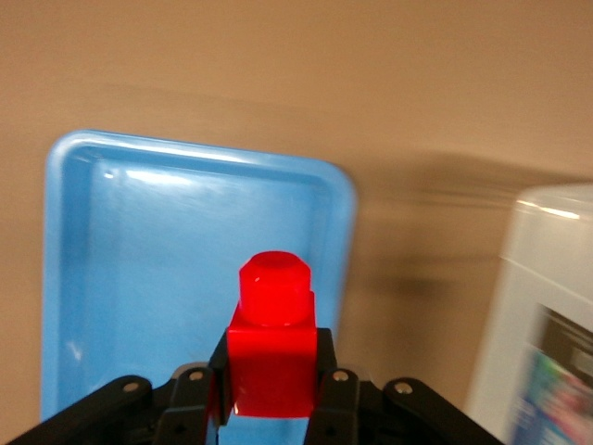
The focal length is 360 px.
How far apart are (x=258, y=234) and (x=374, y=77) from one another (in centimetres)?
17.7

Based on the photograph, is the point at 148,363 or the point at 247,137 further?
the point at 148,363

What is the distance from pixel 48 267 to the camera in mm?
317

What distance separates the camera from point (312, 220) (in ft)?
1.108

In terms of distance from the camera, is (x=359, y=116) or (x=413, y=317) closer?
(x=359, y=116)

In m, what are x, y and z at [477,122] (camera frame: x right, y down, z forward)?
(0.164, -0.095, 0.328)

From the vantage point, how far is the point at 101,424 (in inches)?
3.74

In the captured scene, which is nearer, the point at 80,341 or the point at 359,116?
the point at 359,116

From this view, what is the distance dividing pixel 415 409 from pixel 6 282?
1.292ft

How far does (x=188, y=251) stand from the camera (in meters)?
0.340

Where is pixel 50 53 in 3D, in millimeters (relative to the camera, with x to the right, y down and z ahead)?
(-215, -150, 308)

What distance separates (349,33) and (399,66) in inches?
2.07

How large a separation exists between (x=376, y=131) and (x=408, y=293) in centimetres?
15.9

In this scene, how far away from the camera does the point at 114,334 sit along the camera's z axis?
13.82 inches

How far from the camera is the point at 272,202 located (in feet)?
1.096

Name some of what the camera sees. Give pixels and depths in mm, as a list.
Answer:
- blue tray [138,278]: 342 mm
- red block [272,353]: 120 mm

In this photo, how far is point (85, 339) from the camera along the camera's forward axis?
351 millimetres

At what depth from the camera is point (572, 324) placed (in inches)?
9.65
